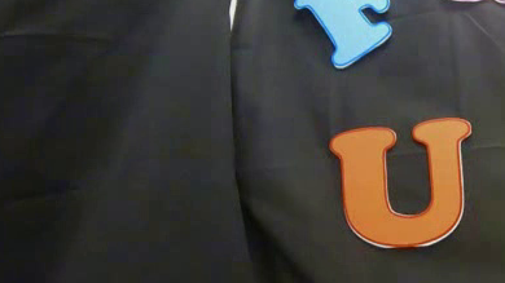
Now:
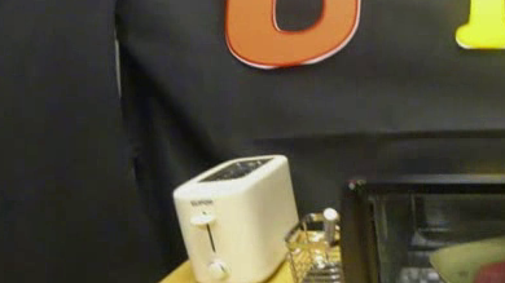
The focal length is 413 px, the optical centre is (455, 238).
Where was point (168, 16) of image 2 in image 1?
[287, 184]
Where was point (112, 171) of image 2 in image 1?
out of view
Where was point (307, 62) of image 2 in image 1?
[422, 245]
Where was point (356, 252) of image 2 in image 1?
out of view
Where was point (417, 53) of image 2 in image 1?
out of view
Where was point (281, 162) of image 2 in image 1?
out of view
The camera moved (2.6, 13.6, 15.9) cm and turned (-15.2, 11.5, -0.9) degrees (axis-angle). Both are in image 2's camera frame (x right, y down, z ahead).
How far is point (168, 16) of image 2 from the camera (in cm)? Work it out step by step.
Same point in image 1: (287, 184)
Lens distortion: too large to triangulate
Depth: about 54.1 cm
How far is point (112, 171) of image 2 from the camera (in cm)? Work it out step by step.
Same point in image 1: out of view, so can't triangulate
Depth: about 57.6 cm
